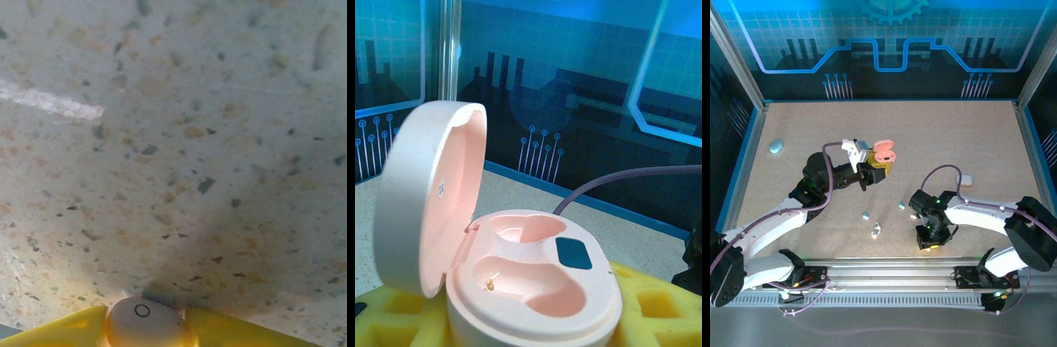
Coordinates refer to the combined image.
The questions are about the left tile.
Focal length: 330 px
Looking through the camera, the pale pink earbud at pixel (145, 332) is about 3.2 in away.
